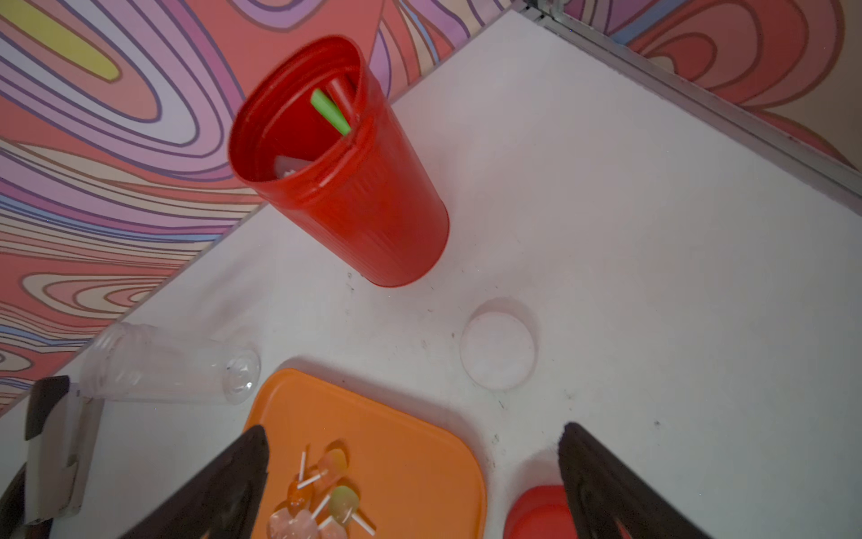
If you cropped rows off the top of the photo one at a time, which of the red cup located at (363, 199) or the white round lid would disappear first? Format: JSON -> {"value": "the red cup"}
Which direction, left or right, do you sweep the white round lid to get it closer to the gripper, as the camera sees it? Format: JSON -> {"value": "left"}
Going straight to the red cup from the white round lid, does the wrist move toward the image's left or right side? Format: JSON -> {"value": "left"}
